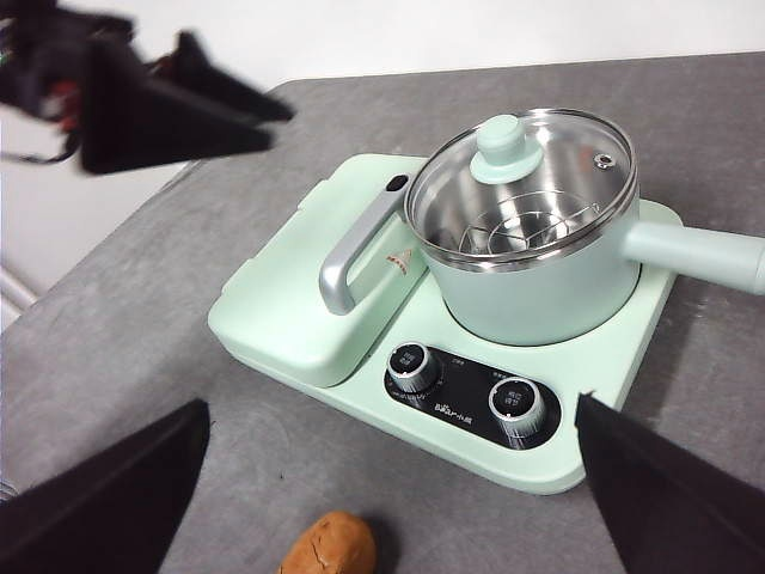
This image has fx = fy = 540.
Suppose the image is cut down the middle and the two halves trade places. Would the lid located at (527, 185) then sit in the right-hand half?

no

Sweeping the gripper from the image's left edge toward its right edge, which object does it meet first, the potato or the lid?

the potato

